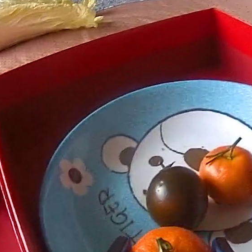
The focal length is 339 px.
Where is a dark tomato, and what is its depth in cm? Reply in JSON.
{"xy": [176, 196], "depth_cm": 18.5}
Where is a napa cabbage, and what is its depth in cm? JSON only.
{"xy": [22, 23], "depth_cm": 39.1}
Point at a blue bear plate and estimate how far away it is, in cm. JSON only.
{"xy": [91, 225], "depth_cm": 20.5}
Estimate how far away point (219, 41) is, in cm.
33.3
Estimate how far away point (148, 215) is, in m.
0.216
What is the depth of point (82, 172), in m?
0.229
